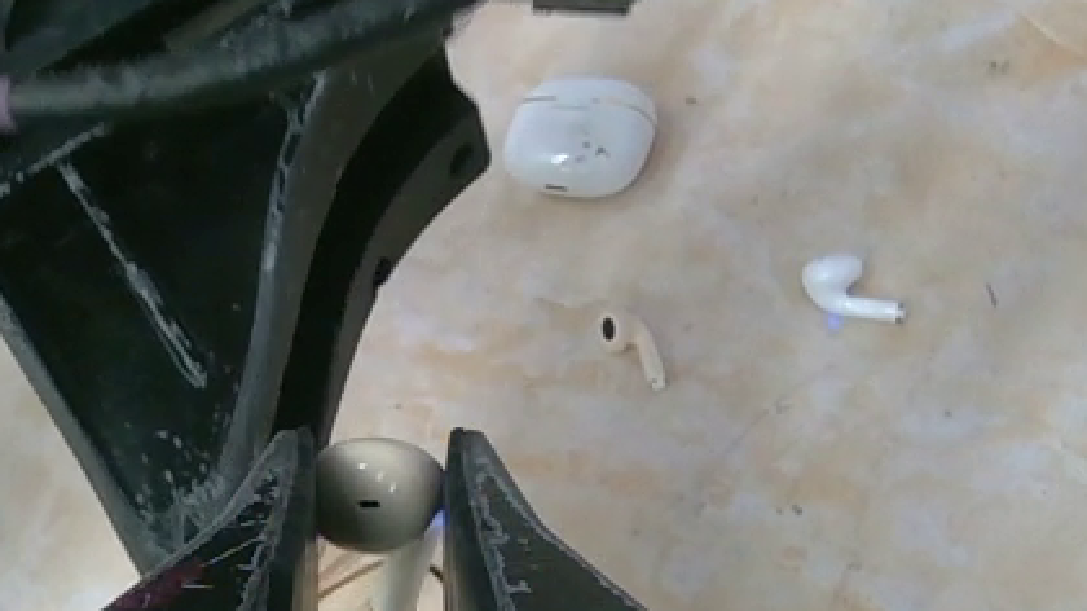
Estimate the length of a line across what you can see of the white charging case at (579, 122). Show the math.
True size ≈ 4.4 cm
Endpoints: (579, 78), (579, 198)
Size in the image = 198 - 78 = 120 px
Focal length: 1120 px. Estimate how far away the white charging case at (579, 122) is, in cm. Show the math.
Distance from the camera = focal length · true size / size in the image = 1120 · 4.4 / 120 = 41.1 cm
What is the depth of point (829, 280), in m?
0.338
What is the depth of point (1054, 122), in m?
0.340
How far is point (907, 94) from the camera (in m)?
0.369
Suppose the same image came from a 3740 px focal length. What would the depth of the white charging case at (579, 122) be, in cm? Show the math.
Distance from the camera = focal length · true size / size in the image = 3740 · 4.4 / 120 = 137.1 cm
